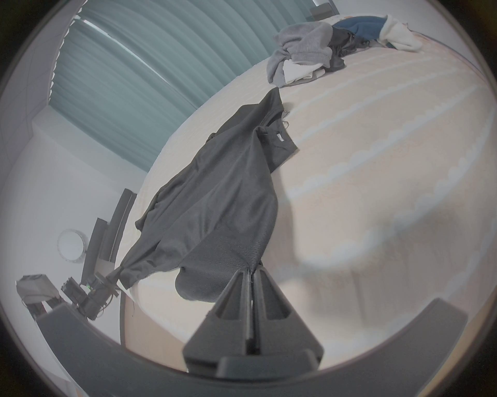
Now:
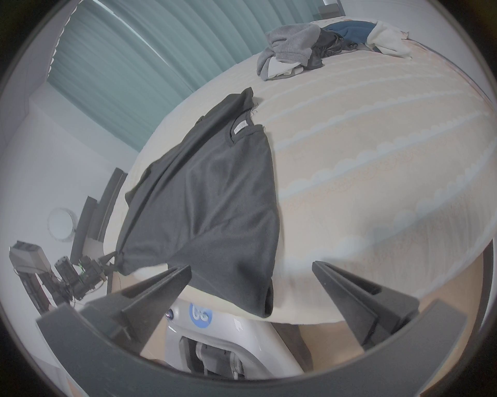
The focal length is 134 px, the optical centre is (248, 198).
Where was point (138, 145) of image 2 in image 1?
[146, 165]
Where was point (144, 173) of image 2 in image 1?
[152, 200]
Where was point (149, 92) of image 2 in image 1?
[152, 112]
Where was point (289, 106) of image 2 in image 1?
[329, 117]
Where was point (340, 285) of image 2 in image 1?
on the gripper
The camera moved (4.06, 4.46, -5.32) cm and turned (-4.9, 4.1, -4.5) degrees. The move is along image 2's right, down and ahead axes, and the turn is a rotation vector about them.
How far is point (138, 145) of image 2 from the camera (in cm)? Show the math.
Same point in image 1: (146, 165)
Lens distortion: too large to triangulate
Depth by eye: about 184.7 cm
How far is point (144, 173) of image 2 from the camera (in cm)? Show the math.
Same point in image 1: (152, 200)
Lens distortion: too large to triangulate
Depth by eye: about 43.7 cm
